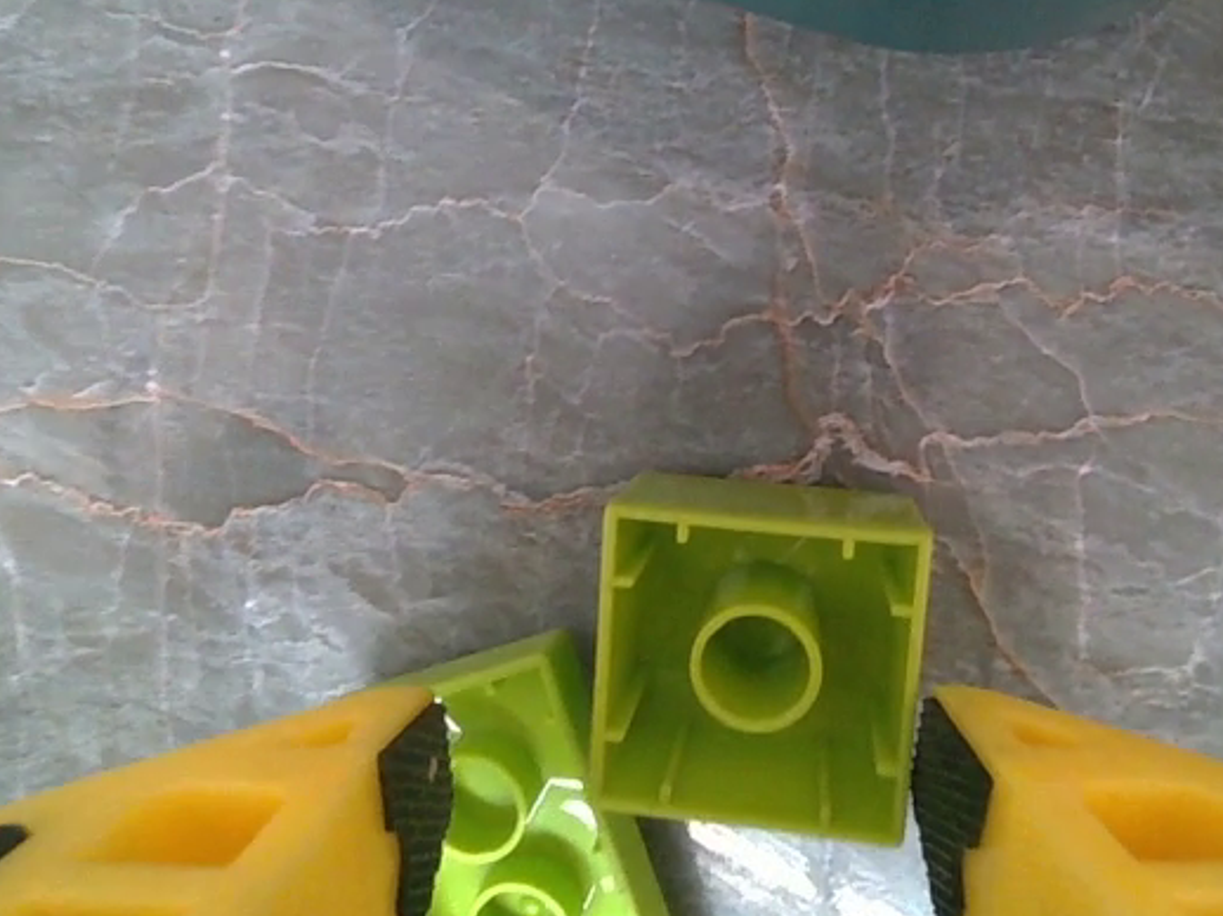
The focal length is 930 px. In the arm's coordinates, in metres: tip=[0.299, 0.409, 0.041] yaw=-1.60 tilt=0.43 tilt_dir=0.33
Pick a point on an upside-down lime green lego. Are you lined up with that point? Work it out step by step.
Upside-down lime green lego: at (763, 638)
Where the gripper would land: (688, 711)
Offset right in the image ~ 0.008 m
Offset up in the image ~ 0.007 m
Image right, in the arm's axes = (cos(yaw), sin(yaw)) = (cos(-1.60), sin(-1.60)) = (-0.029, -1.000)
Image up, in the arm's axes = (-sin(yaw), cos(yaw)) = (1.000, -0.029)
Move = offset right * image right + offset up * image up = 0.008 * (-0.029, -1.000) + 0.007 * (1.000, -0.029) = (0.007, -0.008) m
Target = tip + move = (0.299, 0.409) + (0.007, -0.008) = (0.306, 0.401) m
Length of the move = sqrt(0.007**2 + (-0.008)**2) = 0.011 m
Lined up (within 0.02 m)? 0.011 < 0.02, so yes
